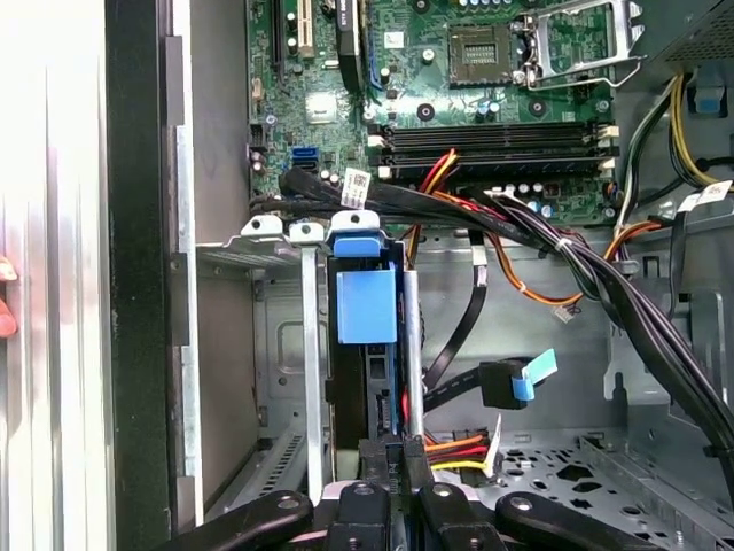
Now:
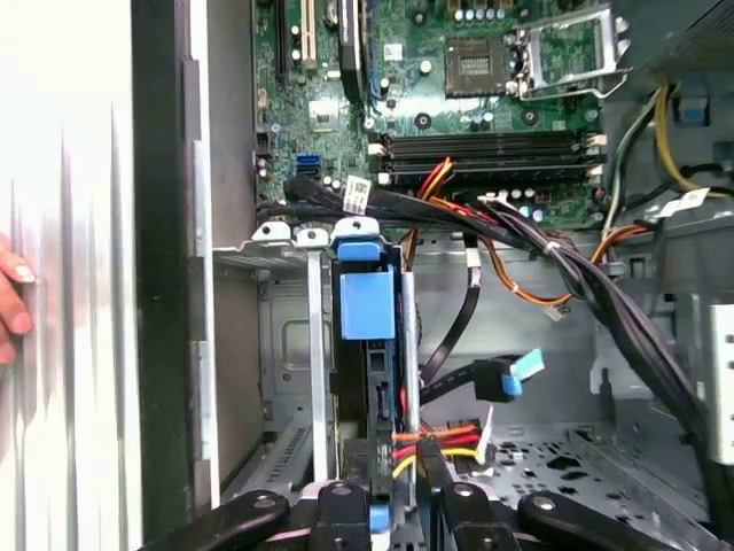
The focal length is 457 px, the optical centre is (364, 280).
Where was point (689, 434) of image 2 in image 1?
[715, 445]
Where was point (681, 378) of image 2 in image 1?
[704, 382]
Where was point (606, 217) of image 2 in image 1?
[618, 213]
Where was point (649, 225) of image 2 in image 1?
[664, 221]
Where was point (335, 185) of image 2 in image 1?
[333, 179]
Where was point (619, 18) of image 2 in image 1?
[632, 3]
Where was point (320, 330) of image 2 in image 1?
[315, 332]
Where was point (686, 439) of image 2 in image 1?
[712, 451]
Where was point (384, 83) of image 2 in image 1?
[385, 72]
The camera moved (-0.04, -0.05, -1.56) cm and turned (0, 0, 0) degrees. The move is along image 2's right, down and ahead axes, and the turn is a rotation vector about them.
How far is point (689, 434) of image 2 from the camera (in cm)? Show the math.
Same point in image 1: (715, 445)
Lens distortion: small
Corrected for the turn = (715, 445) rotated by (0, 0, 0) degrees = (715, 445)
Shift in x = 715 - 689 = 26 px
Pixels from centre = 715 - 364 = 351 px
Depth = (focal length × move right - pixels from centre × move ahead) / shift = (457 × (-0.04) - 351 × (-1.56)) / 26 = (-18.28 - (-547.56)) / 26 = 529.28 / 26 = 20.4 cm
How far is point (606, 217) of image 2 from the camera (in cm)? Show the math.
Same point in image 1: (618, 213)
Lens distortion: small
Corrected for the turn = (618, 213) rotated by (0, 0, 0) degrees = (618, 213)
Shift in x = 618 - 606 = 12 px
Pixels from centre = 618 - 364 = 254 px
Depth = (focal length × move right - pixels from centre × move ahead) / shift = (457 × (-0.04) - 254 × (-1.56)) / 12 = (-18.28 - (-396.24)) / 12 = 377.96 / 12 = 31.5 cm
